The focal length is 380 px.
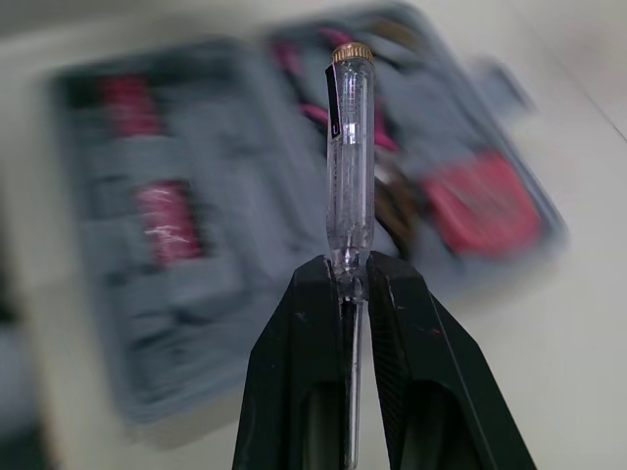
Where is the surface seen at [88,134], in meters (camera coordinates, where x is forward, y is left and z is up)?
(0.220, 0.130, 0.060)

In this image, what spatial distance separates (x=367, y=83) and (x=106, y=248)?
0.154 m

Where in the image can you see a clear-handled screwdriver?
[349,147]

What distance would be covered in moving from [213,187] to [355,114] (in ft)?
0.417

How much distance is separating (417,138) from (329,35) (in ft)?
0.310

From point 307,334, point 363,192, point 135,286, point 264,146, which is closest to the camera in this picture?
point 307,334

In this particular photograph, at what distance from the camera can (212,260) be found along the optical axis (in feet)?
0.635

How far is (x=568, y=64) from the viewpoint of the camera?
29.6 cm

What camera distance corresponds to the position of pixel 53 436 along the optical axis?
170mm

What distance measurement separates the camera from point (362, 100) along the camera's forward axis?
105 mm

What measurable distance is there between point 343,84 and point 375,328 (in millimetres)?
66

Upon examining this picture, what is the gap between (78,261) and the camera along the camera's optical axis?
19.7 centimetres

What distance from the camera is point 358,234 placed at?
9.9 cm

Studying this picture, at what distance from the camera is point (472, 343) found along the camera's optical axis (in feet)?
0.211

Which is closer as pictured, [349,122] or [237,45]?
[349,122]

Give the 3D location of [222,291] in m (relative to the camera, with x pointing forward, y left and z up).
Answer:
(0.188, 0.045, -0.026)

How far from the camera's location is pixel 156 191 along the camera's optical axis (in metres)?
0.202

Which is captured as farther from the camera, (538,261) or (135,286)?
(538,261)
